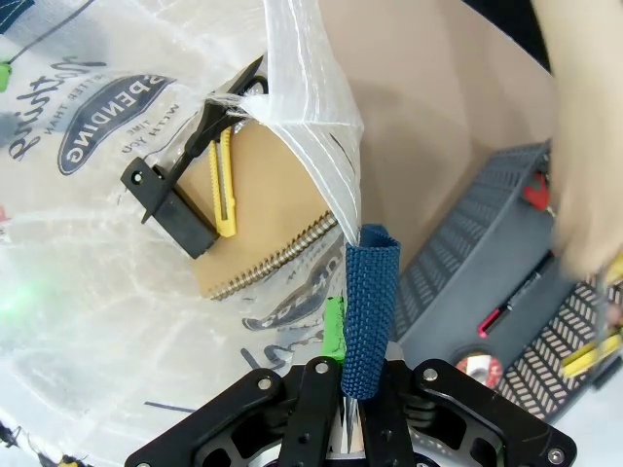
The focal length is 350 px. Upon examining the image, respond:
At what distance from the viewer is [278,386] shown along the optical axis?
97mm

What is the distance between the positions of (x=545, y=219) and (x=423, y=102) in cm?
18.8

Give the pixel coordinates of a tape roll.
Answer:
(474, 368)

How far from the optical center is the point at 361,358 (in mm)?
90

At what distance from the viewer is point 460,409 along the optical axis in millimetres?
82

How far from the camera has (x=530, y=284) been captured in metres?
0.35

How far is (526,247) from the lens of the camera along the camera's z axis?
34.5 cm

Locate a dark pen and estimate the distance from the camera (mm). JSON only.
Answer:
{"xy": [516, 293], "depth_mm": 354}

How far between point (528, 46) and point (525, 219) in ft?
0.66

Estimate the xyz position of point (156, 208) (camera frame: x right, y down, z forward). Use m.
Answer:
(-0.112, -0.027, 0.249)

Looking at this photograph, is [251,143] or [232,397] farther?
[251,143]

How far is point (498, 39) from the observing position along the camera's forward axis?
1.023ft

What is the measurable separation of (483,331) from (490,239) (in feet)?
0.34

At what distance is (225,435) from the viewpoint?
8.2 cm

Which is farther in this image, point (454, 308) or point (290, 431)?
point (454, 308)

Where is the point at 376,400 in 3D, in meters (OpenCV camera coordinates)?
(0.019, 0.043, 0.090)

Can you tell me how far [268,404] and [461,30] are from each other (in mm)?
406

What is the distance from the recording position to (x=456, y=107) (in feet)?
1.10
